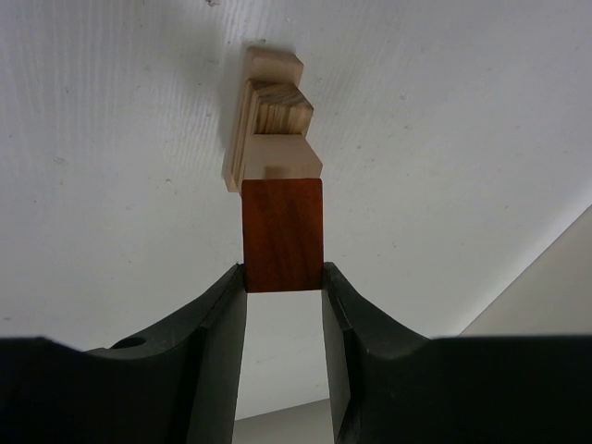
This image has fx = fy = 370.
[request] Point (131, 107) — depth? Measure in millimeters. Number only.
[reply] 198
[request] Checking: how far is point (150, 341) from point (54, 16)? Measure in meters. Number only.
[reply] 0.165
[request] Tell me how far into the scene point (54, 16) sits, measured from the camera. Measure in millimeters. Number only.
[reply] 161
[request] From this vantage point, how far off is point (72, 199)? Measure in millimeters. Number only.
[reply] 223
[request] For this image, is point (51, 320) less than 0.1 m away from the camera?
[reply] No
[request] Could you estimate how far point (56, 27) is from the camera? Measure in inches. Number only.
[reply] 6.4
